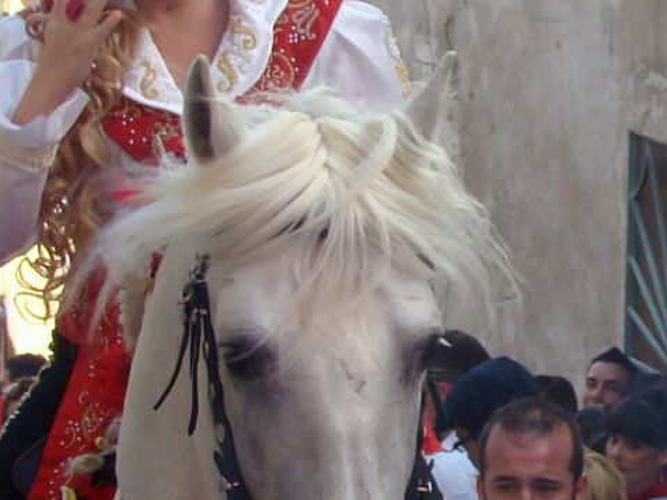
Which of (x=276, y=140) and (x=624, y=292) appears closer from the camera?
(x=276, y=140)

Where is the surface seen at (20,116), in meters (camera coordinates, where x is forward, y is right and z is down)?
(3.78, -0.53, -0.23)

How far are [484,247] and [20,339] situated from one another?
22.2 metres

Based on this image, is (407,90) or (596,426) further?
(596,426)

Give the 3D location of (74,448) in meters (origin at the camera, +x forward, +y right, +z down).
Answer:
(3.96, -0.46, 0.35)

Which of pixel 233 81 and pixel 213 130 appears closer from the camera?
pixel 213 130

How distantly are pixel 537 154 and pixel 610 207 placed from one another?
99 centimetres

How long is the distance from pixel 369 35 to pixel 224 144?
98cm

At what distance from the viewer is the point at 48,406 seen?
418cm

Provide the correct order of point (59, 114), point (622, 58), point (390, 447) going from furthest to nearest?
point (622, 58) → point (59, 114) → point (390, 447)

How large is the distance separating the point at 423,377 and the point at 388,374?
0.14 metres

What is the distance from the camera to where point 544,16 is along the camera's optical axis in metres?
11.5

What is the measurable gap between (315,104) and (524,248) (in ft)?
28.0

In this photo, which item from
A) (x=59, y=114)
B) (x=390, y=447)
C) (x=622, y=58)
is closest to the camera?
(x=390, y=447)

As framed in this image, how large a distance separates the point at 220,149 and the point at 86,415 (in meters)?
0.90

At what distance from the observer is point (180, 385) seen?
335 centimetres

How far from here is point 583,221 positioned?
11.0m

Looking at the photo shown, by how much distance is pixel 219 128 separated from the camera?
3.19 meters

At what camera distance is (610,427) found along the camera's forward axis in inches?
277

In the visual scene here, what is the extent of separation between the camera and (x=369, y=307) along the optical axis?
310 centimetres

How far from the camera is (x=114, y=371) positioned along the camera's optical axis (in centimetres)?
389

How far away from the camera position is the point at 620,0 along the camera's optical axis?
10.5 meters

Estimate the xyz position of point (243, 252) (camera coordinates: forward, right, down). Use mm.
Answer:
(3154, -127, 4)
